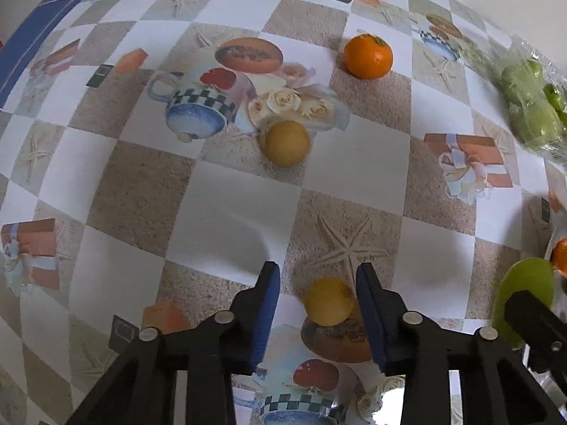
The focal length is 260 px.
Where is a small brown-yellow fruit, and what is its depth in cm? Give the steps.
Pixel: (286, 144)
Edges: (270, 160), (303, 126)
Span in the image = √((303 - 270)² + (160 - 126)²) = 47 px
Actual span ≈ 2.6 cm
Distance = focal length × actual span / span in the image = 260 × 2.6 / 47 = 14.4 cm
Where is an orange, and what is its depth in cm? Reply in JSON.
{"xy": [368, 54], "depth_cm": 15.6}
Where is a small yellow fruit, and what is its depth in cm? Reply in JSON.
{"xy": [328, 298], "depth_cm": 11.8}
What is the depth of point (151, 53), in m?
0.154
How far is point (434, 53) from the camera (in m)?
0.209
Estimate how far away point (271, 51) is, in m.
0.173
